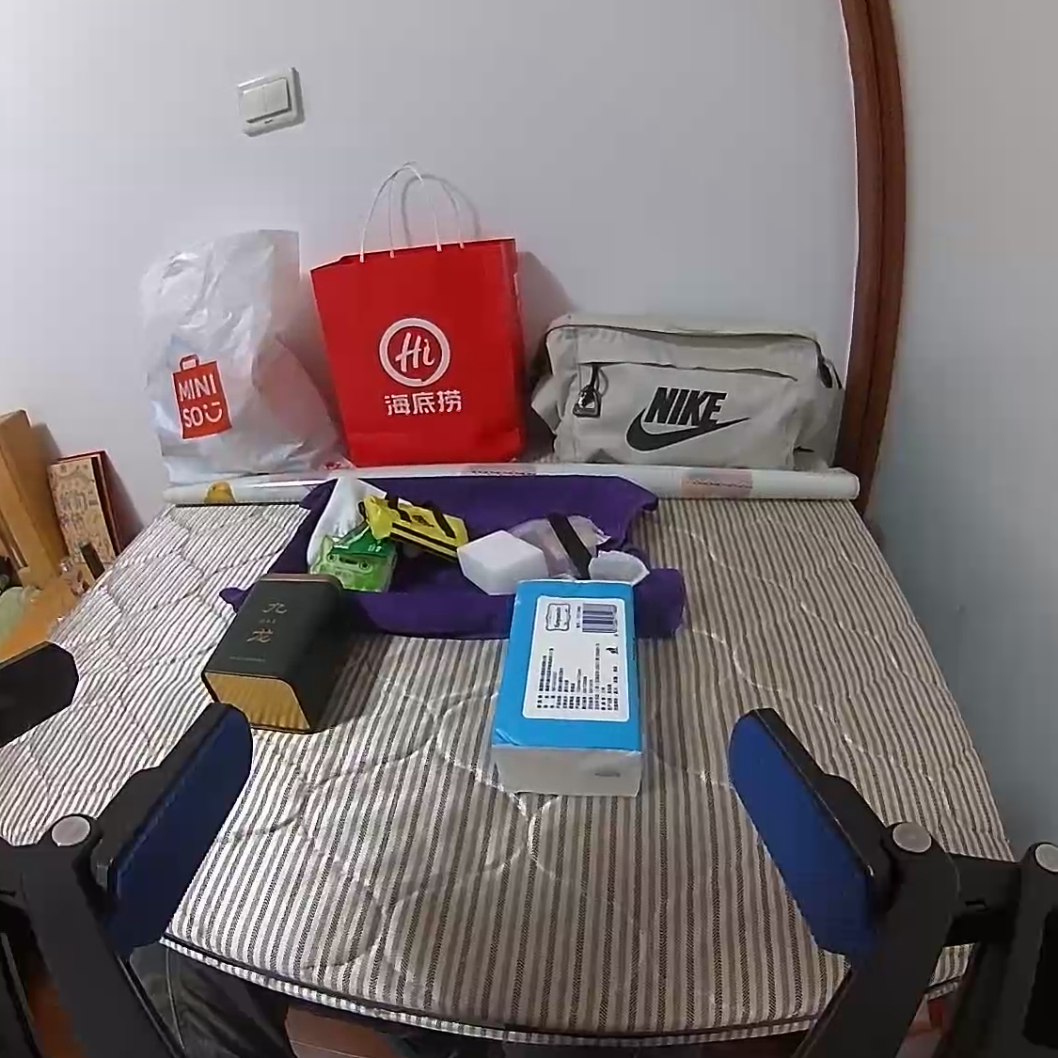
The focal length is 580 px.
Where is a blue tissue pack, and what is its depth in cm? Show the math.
Position in the image: (575, 683)
Edges: (498, 688), (639, 688)
Size in the image = 639 - 498 = 141 px
Actual size ~ 8.9 cm
Distance from the camera = focal length * actual size / size in the image = 580 * 8.9 / 141 = 36.6 cm
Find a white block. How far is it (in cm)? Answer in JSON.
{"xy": [504, 562], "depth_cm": 48.1}
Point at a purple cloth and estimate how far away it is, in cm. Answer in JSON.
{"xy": [452, 607], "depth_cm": 46.9}
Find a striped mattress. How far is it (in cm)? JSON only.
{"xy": [575, 847], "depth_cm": 32.1}
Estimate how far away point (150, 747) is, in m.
0.40
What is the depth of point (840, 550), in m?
0.54
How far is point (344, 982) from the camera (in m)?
0.25
